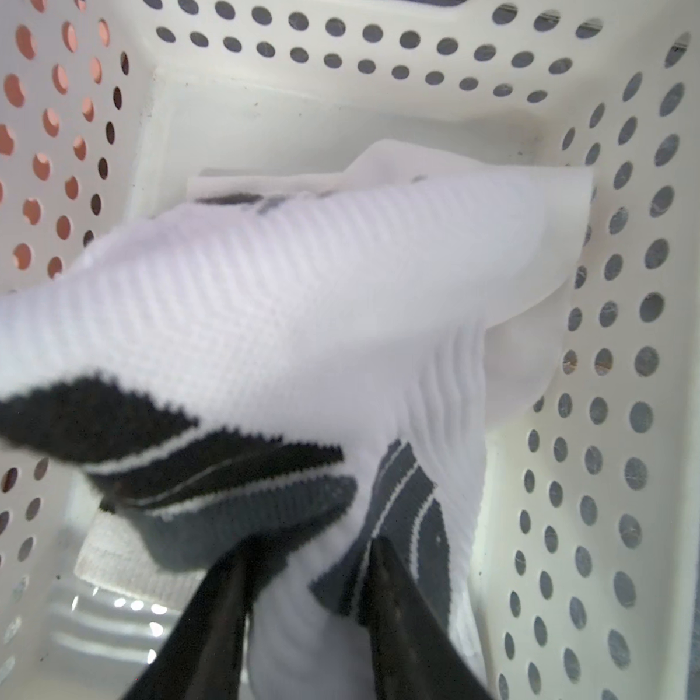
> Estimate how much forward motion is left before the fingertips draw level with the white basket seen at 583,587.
About 0.6 inches.
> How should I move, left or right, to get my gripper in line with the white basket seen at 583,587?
Going by the photo, right.
